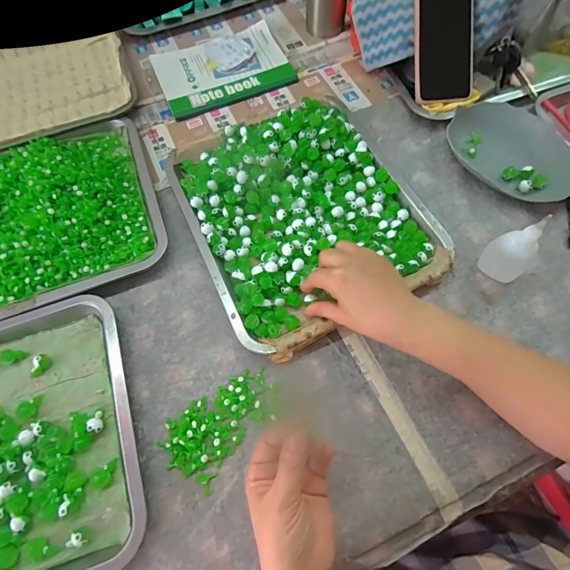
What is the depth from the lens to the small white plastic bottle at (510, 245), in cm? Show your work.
Edge pixels: (477, 265), (552, 216)
Physical size across the line of sight: about 9.4 cm
Size in pixels = sqrt((552 - 477)^2 + (265 - 216)^2) = 90 px
Focal length: about 360 px
Depth = focal length * physical size / size in pixels = 360 * 9.4 / 90 = 37.6 cm
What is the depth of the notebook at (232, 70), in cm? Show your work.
Edge pixels: (161, 89), (282, 50)
Physical size across the line of sight: about 19.6 cm
Size in pixels = sqrt((282 - 161)^2 + (89 - 50)^2) = 127 px
Depth = focal length * physical size / size in pixels = 360 * 19.6 / 127 = 55.6 cm
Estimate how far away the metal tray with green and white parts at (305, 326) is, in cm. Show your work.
Edge pixels: (236, 337), (445, 230)
Physical size across the line of sight: about 28.0 cm
Size in pixels = sqrt((445 - 236)^2 + (337 - 230)^2) = 235 px
Depth = focal length * physical size / size in pixels = 360 * 28.0 / 235 = 42.9 cm
